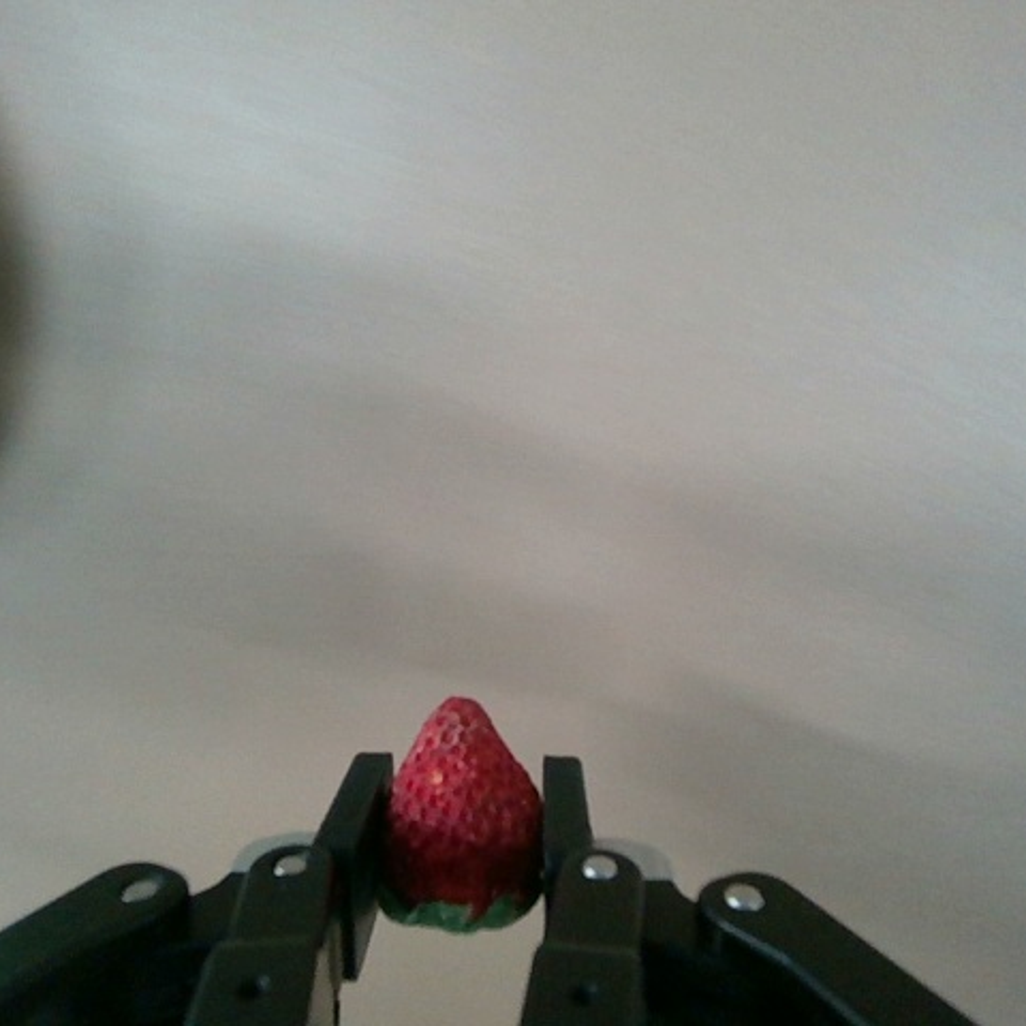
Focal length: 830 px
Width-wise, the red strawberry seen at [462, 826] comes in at 0.026 m.
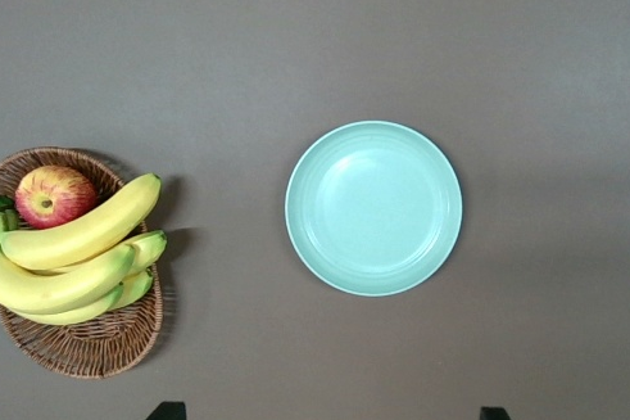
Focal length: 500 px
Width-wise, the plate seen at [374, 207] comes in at 0.200 m.
